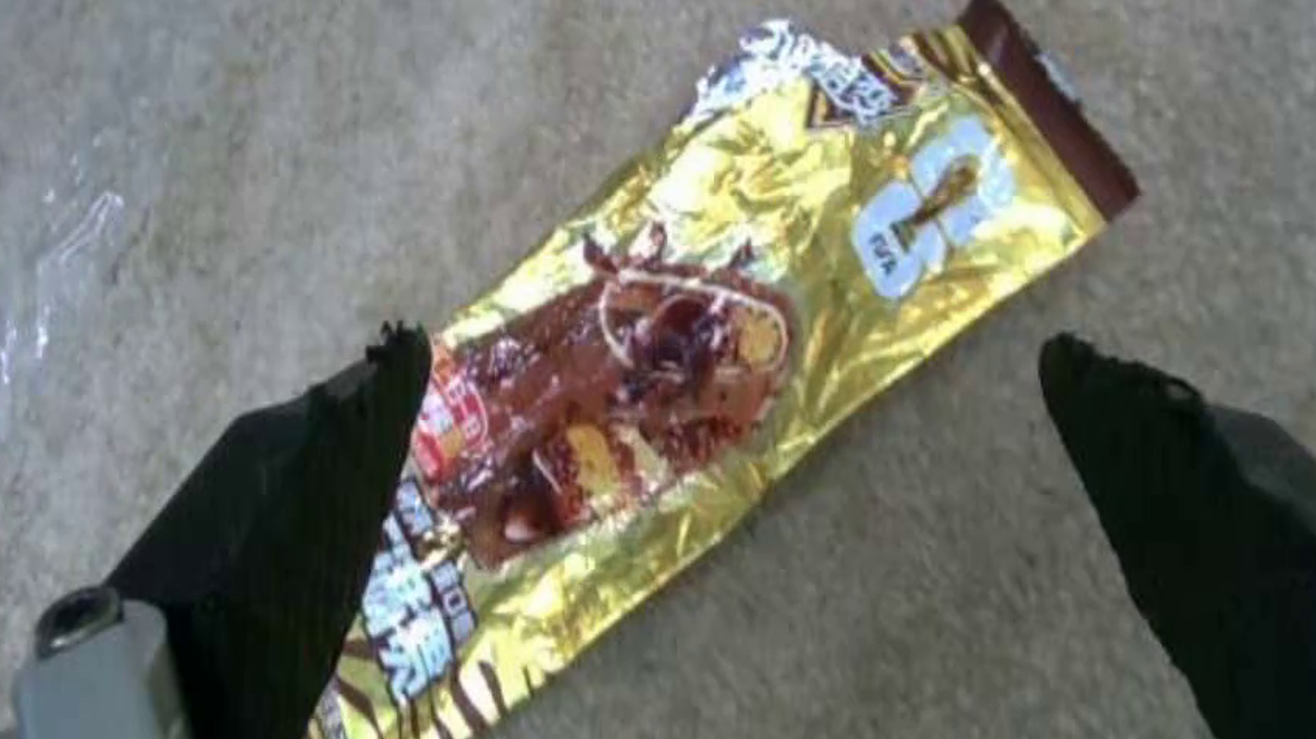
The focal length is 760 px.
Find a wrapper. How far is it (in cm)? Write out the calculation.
Position in the image: (840, 207)
Opposite edges: (509, 274), (723, 536)
Size in pixels = √((723 - 509)² + (536 - 274)²) = 338 px
Real size ≈ 7.1 cm
Distance = focal length · real size / size in pixels = 760 · 7.1 / 338 = 16.0 cm
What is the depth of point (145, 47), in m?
0.246
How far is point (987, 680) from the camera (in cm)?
15.0
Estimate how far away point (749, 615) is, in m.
0.164
